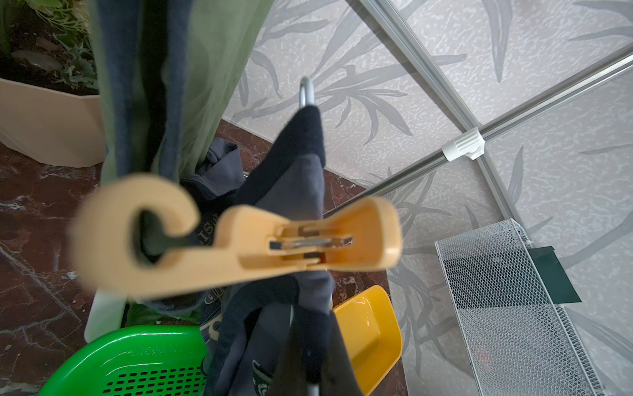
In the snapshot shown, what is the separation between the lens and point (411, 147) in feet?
2.41

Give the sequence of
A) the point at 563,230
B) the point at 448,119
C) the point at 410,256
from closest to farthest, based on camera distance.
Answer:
the point at 563,230 < the point at 448,119 < the point at 410,256

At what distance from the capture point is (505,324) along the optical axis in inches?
18.87

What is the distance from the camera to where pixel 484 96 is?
57.9 cm

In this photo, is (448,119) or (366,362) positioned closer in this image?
(366,362)

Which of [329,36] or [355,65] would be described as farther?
[355,65]

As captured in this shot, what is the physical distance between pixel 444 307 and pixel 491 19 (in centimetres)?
66.8

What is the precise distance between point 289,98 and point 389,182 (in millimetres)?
316

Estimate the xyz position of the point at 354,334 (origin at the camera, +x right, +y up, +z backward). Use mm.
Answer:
(99, -322, -555)

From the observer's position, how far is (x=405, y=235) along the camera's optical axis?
31.77 inches

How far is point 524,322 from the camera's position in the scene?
463mm

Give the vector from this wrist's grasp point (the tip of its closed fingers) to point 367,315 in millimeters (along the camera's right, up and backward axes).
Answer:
(144, -253, -511)

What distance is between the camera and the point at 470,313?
516 mm

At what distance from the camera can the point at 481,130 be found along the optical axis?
0.32 metres

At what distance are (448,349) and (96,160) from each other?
89.0 cm

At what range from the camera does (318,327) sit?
71 mm

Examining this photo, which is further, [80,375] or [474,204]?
[474,204]

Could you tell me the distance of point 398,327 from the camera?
577mm

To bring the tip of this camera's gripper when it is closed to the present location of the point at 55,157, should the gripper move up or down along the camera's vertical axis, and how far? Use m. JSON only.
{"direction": "up", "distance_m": 0.102}

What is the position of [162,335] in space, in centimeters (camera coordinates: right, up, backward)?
(-17.9, -15.1, -25.9)

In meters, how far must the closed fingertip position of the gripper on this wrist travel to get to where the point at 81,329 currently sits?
0.37

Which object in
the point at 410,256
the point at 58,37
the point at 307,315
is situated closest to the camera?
the point at 307,315

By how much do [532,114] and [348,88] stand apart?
0.35m

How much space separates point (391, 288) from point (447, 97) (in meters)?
0.59

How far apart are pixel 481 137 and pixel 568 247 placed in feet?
1.37

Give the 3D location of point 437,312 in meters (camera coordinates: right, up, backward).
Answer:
(0.368, -0.323, -0.666)

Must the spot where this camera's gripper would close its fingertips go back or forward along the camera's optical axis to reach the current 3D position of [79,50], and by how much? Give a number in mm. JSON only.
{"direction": "forward", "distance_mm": 150}
